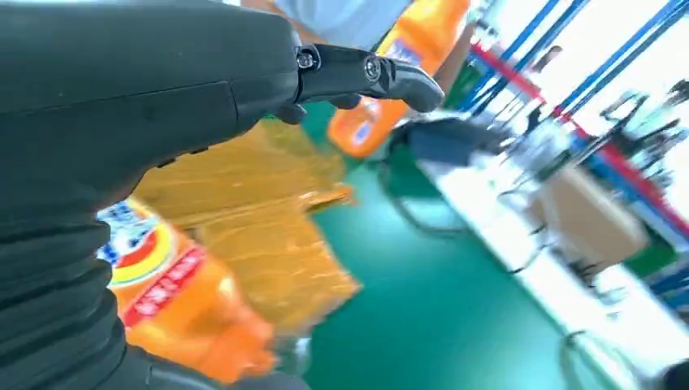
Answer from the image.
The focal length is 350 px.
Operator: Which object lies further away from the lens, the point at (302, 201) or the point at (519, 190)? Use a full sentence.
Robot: In terms of distance to the camera, between the point at (302, 201) and the point at (519, 190) the larger belongs to the point at (519, 190).
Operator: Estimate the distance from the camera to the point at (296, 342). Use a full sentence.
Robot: The camera is separated from the point at (296, 342) by 29.3 cm.
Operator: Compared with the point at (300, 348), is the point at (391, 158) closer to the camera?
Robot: no
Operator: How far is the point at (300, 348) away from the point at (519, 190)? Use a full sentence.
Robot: Measured point to point, the point at (300, 348) and the point at (519, 190) are 72.1 cm apart.
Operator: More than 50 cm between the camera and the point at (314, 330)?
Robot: no
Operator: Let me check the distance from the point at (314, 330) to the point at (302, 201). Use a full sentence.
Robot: The 3D distance between the point at (314, 330) and the point at (302, 201) comes to 16.5 cm.
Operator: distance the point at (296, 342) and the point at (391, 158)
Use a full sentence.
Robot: distance from the point at (296, 342) to the point at (391, 158) is roughly 43.7 cm
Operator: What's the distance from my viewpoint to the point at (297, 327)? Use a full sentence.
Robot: The range from the camera to the point at (297, 327) is 30.3 cm.
